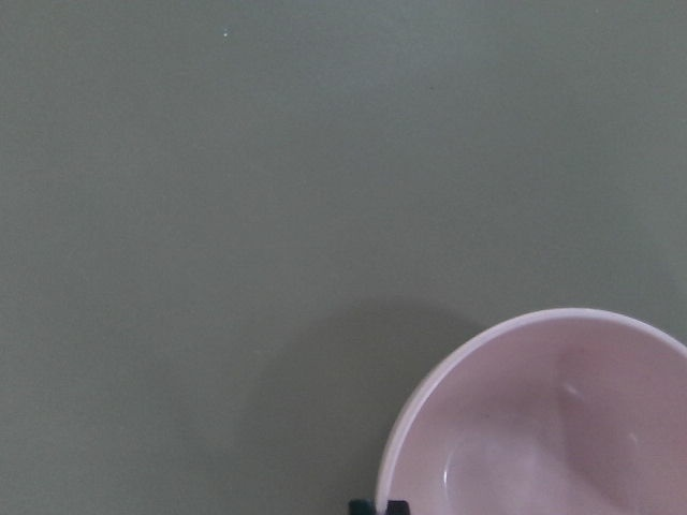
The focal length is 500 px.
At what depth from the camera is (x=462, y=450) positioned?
8.02 inches

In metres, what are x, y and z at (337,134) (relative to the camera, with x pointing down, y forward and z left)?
(-0.054, 0.216, 0.003)

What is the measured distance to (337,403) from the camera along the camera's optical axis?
19.7 cm

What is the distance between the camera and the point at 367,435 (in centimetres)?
19.8

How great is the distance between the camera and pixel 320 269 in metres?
0.20

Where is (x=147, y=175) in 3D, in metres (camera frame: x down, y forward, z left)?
(-0.034, 0.199, 0.078)

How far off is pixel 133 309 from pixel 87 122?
3.03 inches

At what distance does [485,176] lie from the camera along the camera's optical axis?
0.737 ft

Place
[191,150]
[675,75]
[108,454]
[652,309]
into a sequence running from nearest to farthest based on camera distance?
[108,454] → [191,150] → [652,309] → [675,75]

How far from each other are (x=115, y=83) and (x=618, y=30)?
0.24 m

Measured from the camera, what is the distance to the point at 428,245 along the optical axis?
215 mm

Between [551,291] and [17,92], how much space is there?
23.5 centimetres

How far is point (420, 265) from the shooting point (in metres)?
0.21

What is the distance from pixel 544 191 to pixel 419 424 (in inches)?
4.70

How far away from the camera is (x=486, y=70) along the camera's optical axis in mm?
234

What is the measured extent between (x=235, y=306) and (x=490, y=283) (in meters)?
0.11

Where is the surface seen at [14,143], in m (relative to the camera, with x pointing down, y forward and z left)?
(-0.045, 0.192, 0.127)

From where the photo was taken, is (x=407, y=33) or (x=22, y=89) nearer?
(x=22, y=89)

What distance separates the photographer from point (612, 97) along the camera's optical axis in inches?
9.61

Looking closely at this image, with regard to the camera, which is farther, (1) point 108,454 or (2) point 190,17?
(2) point 190,17

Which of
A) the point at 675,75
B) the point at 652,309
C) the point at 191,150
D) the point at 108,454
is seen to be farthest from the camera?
the point at 675,75

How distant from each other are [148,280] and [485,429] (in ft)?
0.48

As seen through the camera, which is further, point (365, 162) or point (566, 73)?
point (566, 73)
